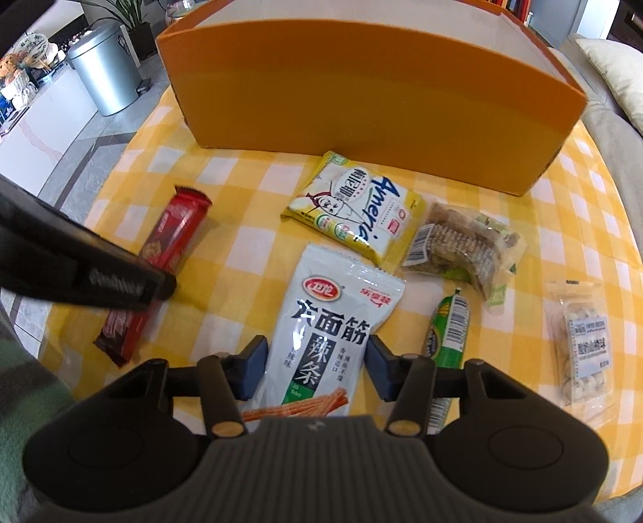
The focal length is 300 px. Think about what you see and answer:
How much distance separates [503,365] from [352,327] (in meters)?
0.104

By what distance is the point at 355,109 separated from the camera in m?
0.173

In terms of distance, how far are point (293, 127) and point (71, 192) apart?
1.025 m

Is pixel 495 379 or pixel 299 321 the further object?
pixel 299 321

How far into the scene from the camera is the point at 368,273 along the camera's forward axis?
14.6cm

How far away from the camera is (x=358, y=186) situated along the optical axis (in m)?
0.193

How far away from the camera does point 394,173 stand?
21.2cm

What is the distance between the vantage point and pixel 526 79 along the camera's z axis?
0.375ft

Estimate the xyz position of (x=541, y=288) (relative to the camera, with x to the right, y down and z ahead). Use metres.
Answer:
(0.159, 0.012, 0.170)

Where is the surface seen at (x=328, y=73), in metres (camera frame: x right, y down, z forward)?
(0.006, -0.117, 0.150)

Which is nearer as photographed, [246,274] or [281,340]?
[281,340]

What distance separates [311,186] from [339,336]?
0.336 ft

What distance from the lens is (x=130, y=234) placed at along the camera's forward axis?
197 mm

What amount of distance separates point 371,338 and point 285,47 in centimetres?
16.3

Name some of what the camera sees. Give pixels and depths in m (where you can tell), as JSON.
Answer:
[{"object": "clear nut pack", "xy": [582, 342]}, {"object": "white spicy-strip pouch", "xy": [330, 317], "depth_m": 0.137}, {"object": "bar", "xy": [160, 262]}, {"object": "metal bin", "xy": [107, 68], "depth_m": 0.744}, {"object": "orange box", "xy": [361, 105], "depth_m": 0.169}, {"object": "clear corn snack bag", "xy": [461, 245]}]

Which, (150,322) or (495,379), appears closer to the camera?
(495,379)

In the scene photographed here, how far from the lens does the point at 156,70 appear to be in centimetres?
106.3

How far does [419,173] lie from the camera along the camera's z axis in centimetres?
21.2
